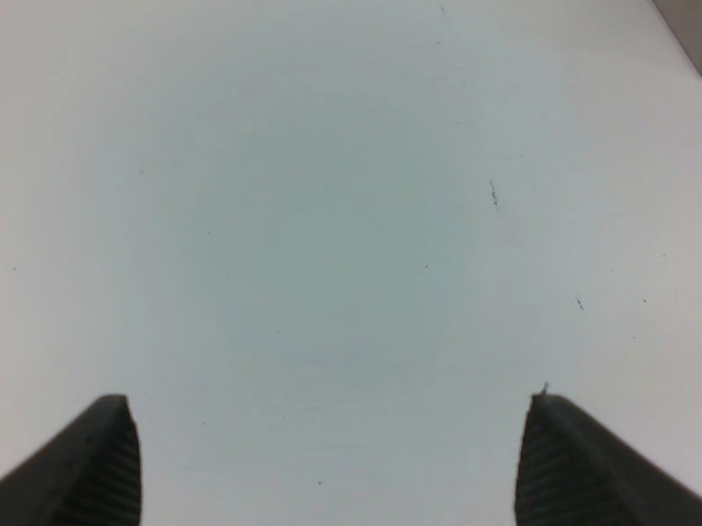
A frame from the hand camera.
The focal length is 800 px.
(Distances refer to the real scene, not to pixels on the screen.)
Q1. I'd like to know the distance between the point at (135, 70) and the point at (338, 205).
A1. 16.4 centimetres

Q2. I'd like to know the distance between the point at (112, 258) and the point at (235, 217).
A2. 5.5 centimetres

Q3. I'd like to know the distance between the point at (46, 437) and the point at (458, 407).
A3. 13.9 centimetres

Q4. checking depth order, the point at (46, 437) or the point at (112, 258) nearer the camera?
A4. The point at (46, 437)

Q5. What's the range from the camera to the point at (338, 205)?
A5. 35.4 centimetres

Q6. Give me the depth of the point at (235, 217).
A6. 34.9 centimetres

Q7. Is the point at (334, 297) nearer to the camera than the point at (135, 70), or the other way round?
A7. The point at (334, 297)

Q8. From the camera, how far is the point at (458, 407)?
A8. 27.6 centimetres

